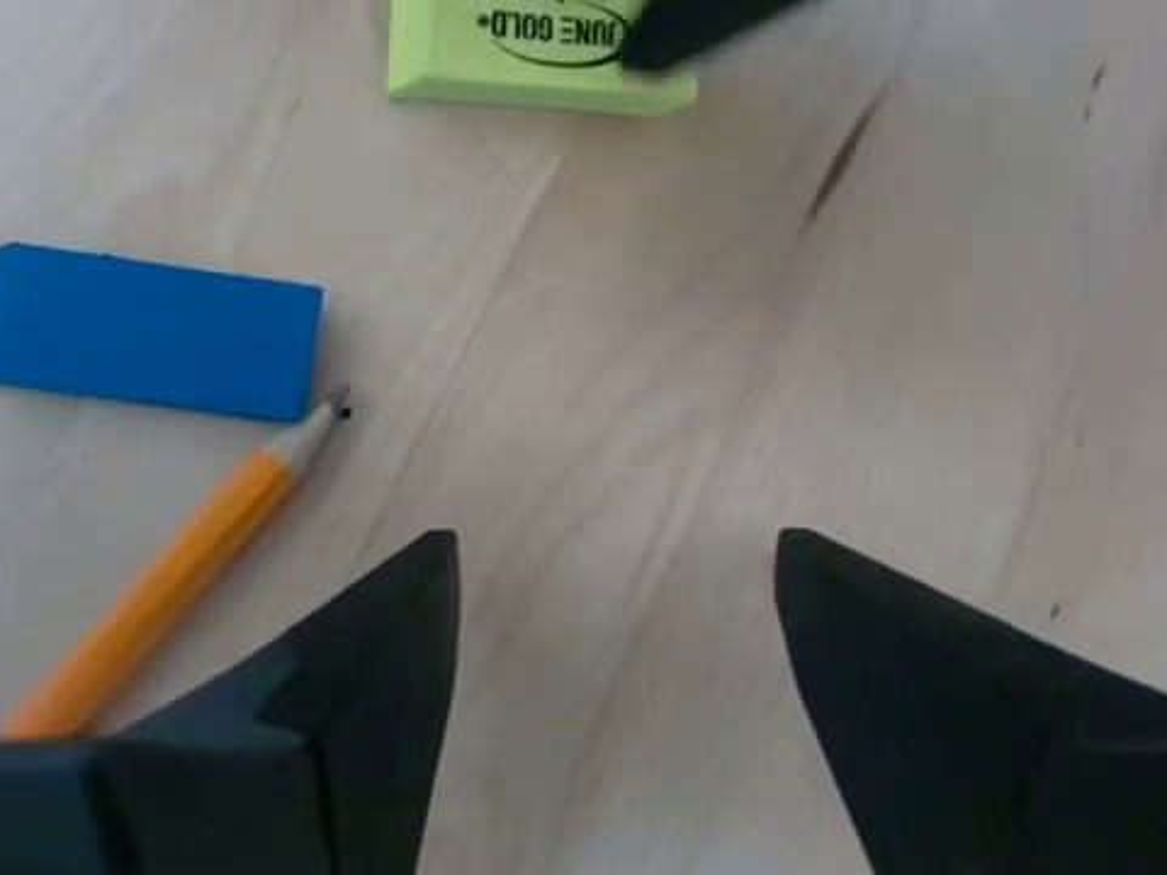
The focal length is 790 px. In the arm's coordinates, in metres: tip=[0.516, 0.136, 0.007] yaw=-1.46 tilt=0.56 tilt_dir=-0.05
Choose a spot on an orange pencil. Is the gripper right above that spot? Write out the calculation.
Orange pencil: at (178, 584)
Where the gripper would land: (601, 568)
Offset right in the image ~ -0.061 m
Offset up in the image ~ -0.003 m
Image right, in the arm's axes = (cos(yaw), sin(yaw)) = (cos(-1.46), sin(-1.46)) = (0.111, -0.994)
Image up, in the arm's axes = (-sin(yaw), cos(yaw)) = (0.994, 0.111)
Move = offset right * image right + offset up * image up = -0.061 * (0.111, -0.994) + (-0.003) * (0.994, 0.111) = (-0.010, 0.060) m
New position = tip + move = (0.516, 0.136) + (-0.010, 0.060) = (0.506, 0.196) m
Distance to move = sqrt((-0.010)**2 + 0.060**2) = 0.061 m
Lined up (within 0.02 m)? 0.061 >= 0.02, so no
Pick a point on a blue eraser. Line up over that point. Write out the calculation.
Blue eraser: at (144, 334)
Where the gripper would land: (601, 568)
Offset right in the image ~ -0.069 m
Offset up in the image ~ 0.033 m
Image right, in the arm's axes = (cos(yaw), sin(yaw)) = (cos(-1.46), sin(-1.46)) = (0.111, -0.994)
Image up, in the arm's axes = (-sin(yaw), cos(yaw)) = (0.994, 0.111)
Move = offset right * image right + offset up * image up = -0.069 * (0.111, -0.994) + 0.033 * (0.994, 0.111) = (0.025, 0.072) m
New position = tip + move = (0.516, 0.136) + (0.025, 0.072) = (0.541, 0.208) m
Distance to move = sqrt(0.025**2 + 0.072**2) = 0.076 m
Lined up before the move (within 0.02 m)? 0.076 >= 0.02, so no
